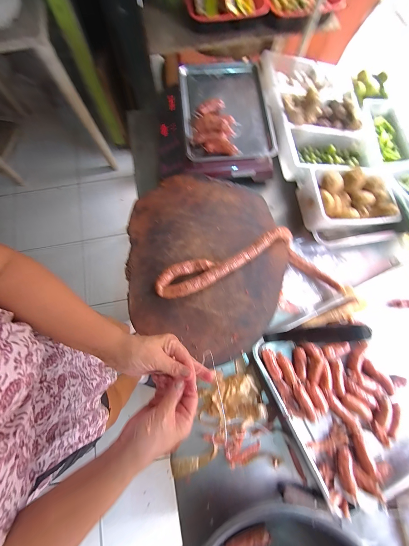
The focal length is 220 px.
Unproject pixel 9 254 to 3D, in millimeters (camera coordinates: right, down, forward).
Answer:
(-277, -26, 316)

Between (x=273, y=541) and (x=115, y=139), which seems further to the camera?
(x=115, y=139)

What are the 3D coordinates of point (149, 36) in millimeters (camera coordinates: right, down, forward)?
(-149, -640, 605)

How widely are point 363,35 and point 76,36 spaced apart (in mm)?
1443

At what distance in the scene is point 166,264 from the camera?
52.2cm

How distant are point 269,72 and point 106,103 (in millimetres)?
1018

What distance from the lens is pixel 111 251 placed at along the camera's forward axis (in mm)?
1303

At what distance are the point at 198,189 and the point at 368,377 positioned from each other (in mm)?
622

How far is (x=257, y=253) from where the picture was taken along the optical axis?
1.701 ft

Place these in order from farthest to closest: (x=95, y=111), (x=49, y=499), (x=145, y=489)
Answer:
(x=95, y=111)
(x=145, y=489)
(x=49, y=499)

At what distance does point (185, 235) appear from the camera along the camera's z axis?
0.539 meters

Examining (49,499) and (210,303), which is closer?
(49,499)

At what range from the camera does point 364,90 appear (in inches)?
27.95

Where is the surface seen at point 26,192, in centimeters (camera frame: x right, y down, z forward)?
(-109.1, -49.5, 137.1)

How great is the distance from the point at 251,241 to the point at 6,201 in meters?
1.594

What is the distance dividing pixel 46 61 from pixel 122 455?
1.265 metres

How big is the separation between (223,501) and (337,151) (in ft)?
3.089

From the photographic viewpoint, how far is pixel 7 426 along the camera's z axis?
241 mm

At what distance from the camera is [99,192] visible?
1.405 metres

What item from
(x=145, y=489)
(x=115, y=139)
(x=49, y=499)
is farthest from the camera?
(x=115, y=139)

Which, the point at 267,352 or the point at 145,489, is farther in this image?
the point at 145,489

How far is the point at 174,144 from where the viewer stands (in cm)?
62.1

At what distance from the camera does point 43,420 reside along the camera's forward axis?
341 millimetres
